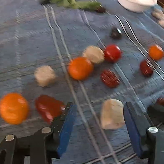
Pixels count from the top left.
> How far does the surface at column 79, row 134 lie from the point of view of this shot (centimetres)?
14.0 cm
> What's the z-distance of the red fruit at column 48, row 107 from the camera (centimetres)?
13.0 cm
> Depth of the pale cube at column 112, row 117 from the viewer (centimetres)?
13.3 cm
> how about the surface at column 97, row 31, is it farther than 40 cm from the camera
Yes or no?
no
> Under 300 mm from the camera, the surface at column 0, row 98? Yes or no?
yes
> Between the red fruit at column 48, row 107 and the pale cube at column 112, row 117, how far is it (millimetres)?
69 mm
